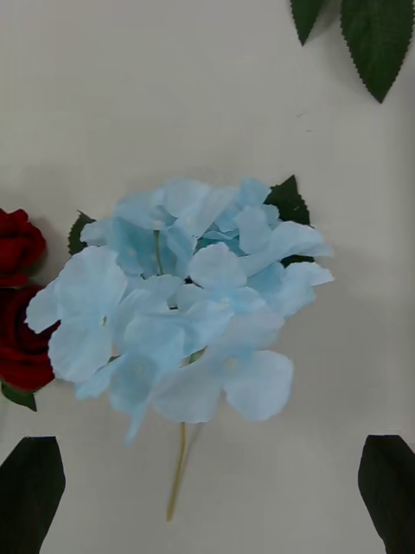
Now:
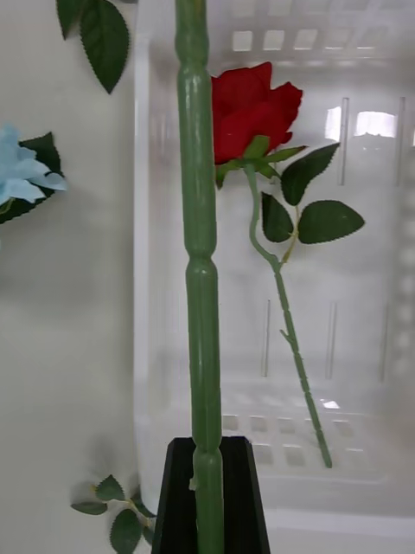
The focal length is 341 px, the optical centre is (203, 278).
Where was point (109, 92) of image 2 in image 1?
[381, 99]
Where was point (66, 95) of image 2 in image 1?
[310, 120]
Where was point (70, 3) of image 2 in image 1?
out of view
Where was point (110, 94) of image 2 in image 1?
[382, 102]
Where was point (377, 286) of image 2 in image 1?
out of view
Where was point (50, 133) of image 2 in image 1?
[293, 177]
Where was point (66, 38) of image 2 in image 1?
[304, 42]
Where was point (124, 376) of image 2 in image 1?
out of view
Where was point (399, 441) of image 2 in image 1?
out of view
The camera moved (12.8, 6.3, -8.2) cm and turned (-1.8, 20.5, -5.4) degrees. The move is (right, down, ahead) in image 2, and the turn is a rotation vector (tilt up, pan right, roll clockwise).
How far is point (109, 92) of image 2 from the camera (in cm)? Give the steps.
Same point in image 1: (381, 99)
Lens distortion: small
With the camera's turn undone = (381, 99) rotated by (1.8, -20.5, 5.4) degrees = (261, 117)
Parallax in x = 261 - 109 = 152 px
Pixels from centre = 261 - 203 = 58 px
Depth = (focal length × move right - pixels from centre × move ahead) / parallax = (341 × 12.8 - 58 × (-8.2)) / 152 = (4364.8 - (-475.6)) / 152 = 4840.4 / 152 = 31.8 cm
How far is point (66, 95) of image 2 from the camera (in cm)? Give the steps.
Same point in image 1: (310, 120)
Lens distortion: small
With the camera's turn undone = (310, 120) rotated by (1.8, -20.5, 5.4) degrees = (200, 120)
Parallax in x = 200 - 66 = 134 px
Pixels from centre = 200 - 203 = -3 px
Depth = (focal length × move right - pixels from centre × move ahead) / parallax = (341 × 12.8 - (-3) × (-8.2)) / 134 = (4364.8 - 24.6) / 134 = 4340.2 / 134 = 32.4 cm
